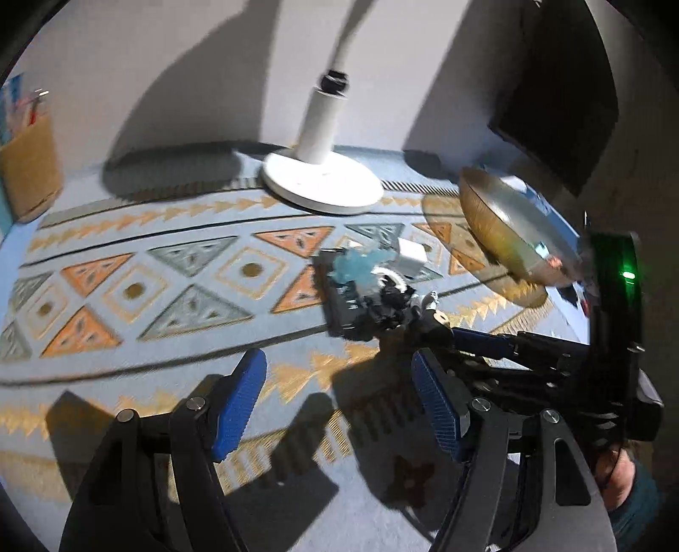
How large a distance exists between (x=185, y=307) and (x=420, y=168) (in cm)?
47.5

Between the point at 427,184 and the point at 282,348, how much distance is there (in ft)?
1.333

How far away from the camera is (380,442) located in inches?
5.50

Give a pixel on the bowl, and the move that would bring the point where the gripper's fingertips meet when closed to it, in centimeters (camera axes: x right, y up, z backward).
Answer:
(509, 234), offset (20.4, 9.3, -12.3)

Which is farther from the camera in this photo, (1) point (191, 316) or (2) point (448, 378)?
(1) point (191, 316)

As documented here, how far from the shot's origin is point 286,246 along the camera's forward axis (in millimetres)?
229

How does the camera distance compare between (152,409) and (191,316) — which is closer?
(152,409)

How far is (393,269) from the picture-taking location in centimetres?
23.7

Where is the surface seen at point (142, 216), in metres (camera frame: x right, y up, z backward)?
(-0.194, 0.067, -0.202)

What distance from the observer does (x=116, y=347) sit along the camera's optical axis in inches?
4.88

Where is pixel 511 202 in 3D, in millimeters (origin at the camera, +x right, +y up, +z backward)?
(354, 164, -422)

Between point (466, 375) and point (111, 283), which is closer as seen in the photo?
point (466, 375)

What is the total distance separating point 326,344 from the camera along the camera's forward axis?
0.177 meters

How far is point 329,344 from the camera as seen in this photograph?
178 millimetres

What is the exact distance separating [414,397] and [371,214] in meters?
0.215

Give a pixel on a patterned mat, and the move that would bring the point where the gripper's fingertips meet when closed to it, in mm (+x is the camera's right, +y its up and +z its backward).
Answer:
[170, 272], offset (-130, 44, -45)

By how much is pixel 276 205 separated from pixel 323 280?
0.355 ft

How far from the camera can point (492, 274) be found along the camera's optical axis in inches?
12.00

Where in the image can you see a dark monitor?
(556, 98)

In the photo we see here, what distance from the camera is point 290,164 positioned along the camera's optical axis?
30.0 centimetres
